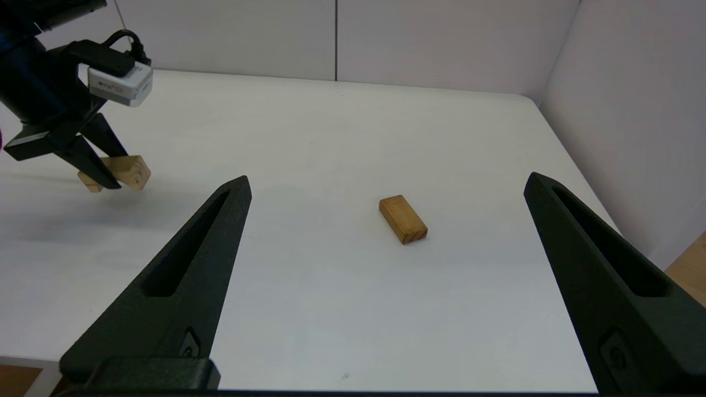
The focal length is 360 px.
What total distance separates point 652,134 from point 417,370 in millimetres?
360

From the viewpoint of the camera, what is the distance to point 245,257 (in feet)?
1.116

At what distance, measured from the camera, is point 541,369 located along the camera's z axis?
0.875 ft

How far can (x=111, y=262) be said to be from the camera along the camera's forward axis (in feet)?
1.080

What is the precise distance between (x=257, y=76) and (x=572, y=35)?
21.02 inches

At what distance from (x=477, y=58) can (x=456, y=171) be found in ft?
0.827

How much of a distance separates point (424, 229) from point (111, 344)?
31.9 cm

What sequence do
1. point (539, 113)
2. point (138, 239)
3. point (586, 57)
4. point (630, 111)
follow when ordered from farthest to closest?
point (539, 113)
point (586, 57)
point (630, 111)
point (138, 239)

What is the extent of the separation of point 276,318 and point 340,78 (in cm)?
47.2

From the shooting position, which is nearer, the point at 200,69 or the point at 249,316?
the point at 249,316

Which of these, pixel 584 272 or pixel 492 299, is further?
pixel 492 299

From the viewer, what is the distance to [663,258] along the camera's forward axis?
36.4cm

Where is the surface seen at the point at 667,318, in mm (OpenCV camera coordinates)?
(60, 23, 68)

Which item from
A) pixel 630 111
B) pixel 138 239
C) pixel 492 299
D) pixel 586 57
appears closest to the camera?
pixel 492 299

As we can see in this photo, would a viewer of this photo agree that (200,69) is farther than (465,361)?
Yes

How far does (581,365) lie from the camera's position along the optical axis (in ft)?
0.883

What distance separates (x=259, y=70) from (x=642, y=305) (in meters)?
0.657

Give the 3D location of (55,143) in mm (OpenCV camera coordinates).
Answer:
(-252, -49, 299)

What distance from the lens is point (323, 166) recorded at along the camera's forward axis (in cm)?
46.4

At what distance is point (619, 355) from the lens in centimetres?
7.4

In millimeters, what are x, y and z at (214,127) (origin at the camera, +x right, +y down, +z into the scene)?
(-209, -110, 532)

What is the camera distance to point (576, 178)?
0.467m

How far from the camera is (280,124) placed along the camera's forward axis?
547 mm
